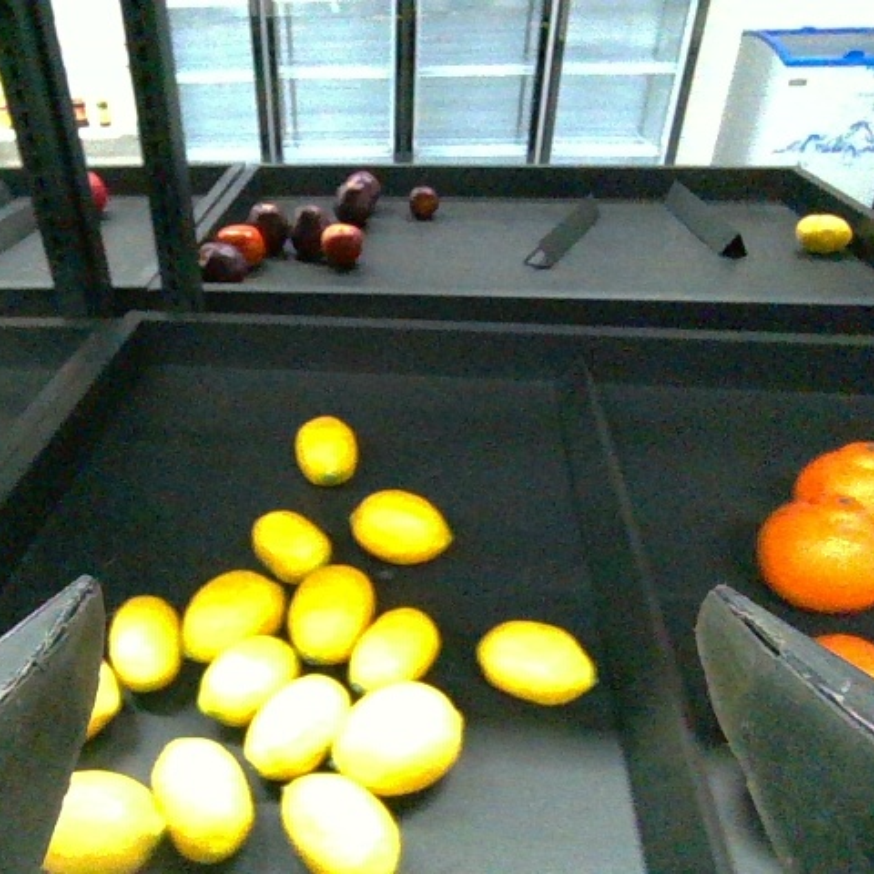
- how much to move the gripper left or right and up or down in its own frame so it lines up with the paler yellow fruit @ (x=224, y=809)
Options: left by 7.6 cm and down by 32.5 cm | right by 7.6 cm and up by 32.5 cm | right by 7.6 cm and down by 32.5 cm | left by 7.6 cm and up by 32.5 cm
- left by 7.6 cm and down by 32.5 cm
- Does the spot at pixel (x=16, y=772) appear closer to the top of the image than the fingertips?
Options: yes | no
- no
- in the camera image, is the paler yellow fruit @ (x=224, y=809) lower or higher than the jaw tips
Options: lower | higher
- lower
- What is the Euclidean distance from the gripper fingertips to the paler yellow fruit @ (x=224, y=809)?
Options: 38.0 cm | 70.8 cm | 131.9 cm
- 38.0 cm
